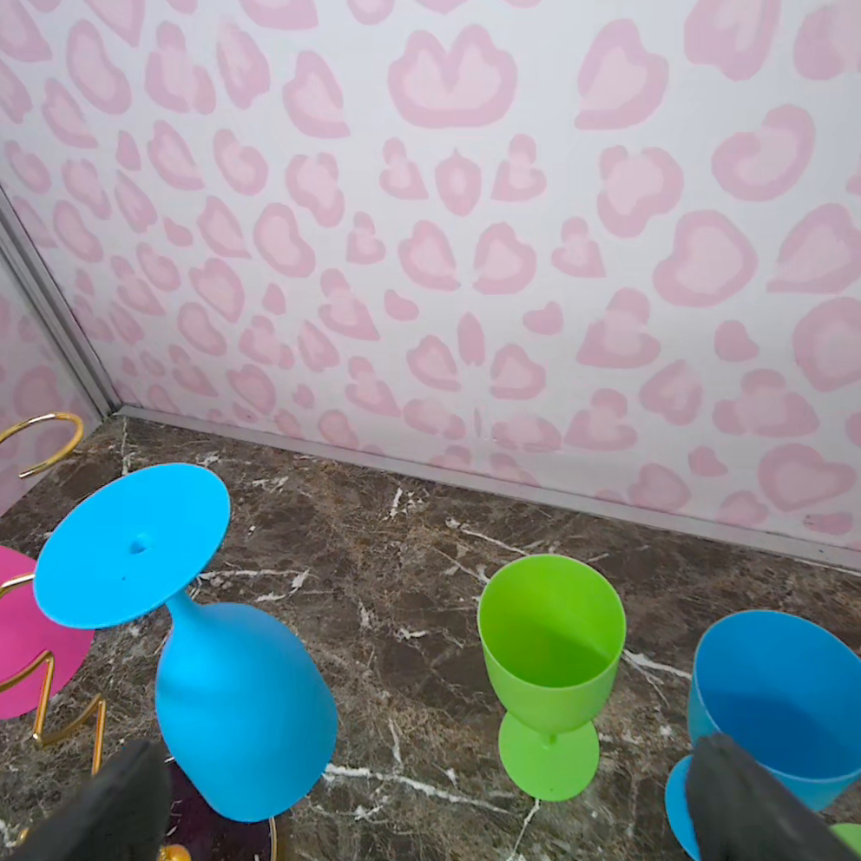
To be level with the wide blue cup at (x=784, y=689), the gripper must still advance 17.1 centimetres.
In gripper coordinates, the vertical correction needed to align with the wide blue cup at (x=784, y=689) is 18.0 centimetres down.
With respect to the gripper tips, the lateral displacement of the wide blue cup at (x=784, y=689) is 20.7 centimetres right.
